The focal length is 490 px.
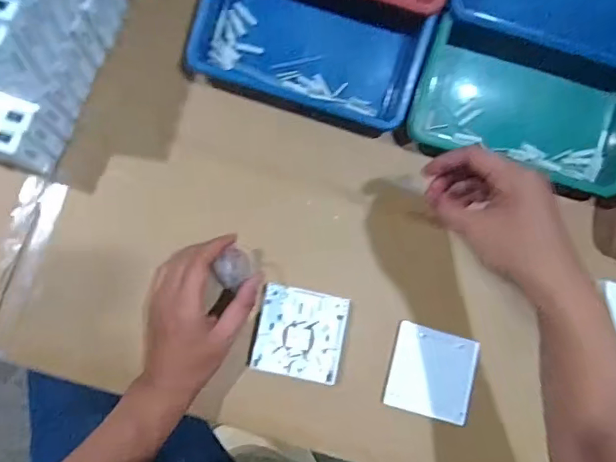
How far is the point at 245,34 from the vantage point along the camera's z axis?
52.9cm

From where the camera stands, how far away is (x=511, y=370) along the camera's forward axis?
1.750 feet

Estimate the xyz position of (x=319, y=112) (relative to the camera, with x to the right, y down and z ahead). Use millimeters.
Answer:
(12, -132, 535)

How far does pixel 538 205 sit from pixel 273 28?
0.333 meters

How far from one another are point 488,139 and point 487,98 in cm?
4.5

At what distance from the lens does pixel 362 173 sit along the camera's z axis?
1.726ft

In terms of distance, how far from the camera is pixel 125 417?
0.415 meters

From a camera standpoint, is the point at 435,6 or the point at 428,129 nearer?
the point at 435,6

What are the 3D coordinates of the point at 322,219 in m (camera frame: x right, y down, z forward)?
(0.015, -0.013, 0.530)

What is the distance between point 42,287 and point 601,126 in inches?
24.69

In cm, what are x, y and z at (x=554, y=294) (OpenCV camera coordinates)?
(18.2, 4.6, 37.5)

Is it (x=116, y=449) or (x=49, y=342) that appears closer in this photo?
(x=116, y=449)

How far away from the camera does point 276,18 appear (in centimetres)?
53.0

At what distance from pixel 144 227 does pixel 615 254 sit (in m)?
0.516

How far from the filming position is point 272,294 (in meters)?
0.505

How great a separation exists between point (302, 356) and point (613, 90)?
1.440 ft

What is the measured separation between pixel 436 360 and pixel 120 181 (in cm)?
38.5

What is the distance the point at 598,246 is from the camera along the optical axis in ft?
1.859

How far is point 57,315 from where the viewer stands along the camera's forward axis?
50.1cm

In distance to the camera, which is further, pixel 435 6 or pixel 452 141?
pixel 452 141

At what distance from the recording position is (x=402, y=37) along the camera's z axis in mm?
520
